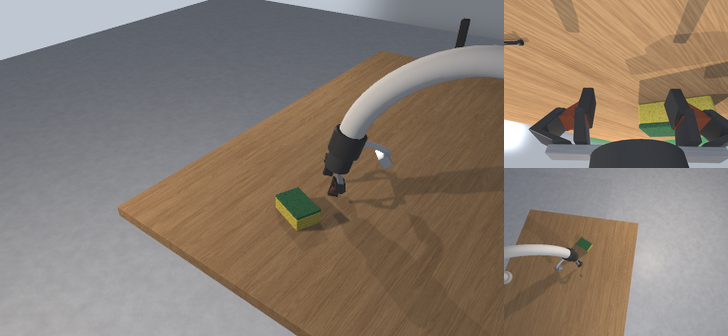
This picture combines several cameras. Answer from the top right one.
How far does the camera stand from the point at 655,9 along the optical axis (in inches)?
3.15

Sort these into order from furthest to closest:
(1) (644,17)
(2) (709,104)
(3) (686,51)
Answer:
(2) (709,104), (3) (686,51), (1) (644,17)

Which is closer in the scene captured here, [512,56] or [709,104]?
[512,56]

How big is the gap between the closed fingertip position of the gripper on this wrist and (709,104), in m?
0.105

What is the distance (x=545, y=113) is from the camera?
0.267 metres

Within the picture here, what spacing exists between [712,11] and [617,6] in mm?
58

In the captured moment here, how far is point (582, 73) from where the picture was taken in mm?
141

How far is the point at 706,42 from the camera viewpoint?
9.8 centimetres

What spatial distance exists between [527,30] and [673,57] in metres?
0.121

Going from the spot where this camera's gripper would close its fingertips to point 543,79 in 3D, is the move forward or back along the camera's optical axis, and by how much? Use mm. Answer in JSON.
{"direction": "forward", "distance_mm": 35}

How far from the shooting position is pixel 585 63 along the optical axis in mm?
127

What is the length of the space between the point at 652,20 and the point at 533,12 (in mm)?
80

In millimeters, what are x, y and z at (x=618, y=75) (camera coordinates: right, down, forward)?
(3, -10, 139)

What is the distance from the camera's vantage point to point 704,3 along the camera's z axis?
2.97 inches

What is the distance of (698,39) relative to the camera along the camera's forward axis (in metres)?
0.096

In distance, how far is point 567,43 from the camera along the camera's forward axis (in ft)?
0.350

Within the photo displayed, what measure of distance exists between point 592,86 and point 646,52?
82 millimetres

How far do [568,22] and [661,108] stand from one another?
5.98 inches

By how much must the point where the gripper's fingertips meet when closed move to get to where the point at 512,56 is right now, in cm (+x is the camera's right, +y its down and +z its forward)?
(-11.5, -3.9, 0.4)

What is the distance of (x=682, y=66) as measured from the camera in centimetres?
12.1

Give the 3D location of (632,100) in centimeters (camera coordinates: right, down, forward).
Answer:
(2.4, 2.3, 18.8)

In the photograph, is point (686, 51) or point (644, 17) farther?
point (686, 51)

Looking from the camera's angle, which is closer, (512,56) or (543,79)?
(512,56)

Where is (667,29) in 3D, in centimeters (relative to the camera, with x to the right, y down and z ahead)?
(3.6, -3.9, 9.0)

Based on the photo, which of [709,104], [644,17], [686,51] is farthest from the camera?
[709,104]

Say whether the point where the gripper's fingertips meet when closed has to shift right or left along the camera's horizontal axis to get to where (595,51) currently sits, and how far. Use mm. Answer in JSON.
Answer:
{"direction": "left", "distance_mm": 32}
